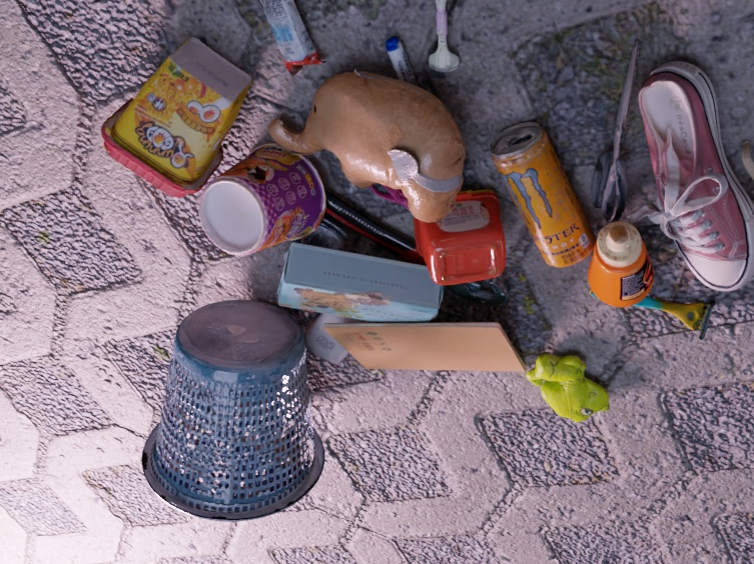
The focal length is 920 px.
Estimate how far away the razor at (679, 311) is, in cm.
98.3
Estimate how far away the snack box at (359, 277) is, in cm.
101.0
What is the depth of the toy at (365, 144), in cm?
90.4
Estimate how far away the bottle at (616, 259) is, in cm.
89.8
